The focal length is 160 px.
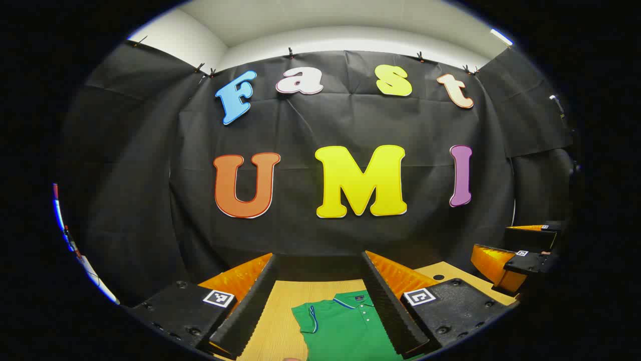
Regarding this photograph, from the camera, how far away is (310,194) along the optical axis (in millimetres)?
587

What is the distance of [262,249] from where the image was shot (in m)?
0.56

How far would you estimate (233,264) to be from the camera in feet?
1.84

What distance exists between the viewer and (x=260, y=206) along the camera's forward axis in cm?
58.3

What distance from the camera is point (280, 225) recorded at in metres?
0.57

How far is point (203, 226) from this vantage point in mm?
566

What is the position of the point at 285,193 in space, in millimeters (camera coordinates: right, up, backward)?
(-124, -44, -585)

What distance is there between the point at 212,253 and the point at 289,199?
502 mm

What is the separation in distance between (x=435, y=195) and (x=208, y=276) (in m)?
1.17

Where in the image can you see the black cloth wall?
[350,125]

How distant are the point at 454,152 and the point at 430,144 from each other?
12.7 centimetres

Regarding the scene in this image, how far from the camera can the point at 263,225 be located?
0.57 meters

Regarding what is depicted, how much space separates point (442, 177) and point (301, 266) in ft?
2.43

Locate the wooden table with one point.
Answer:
(280,321)

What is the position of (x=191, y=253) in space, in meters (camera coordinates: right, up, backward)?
(-0.638, -0.402, -0.538)

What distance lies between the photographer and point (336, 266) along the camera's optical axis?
56.3cm
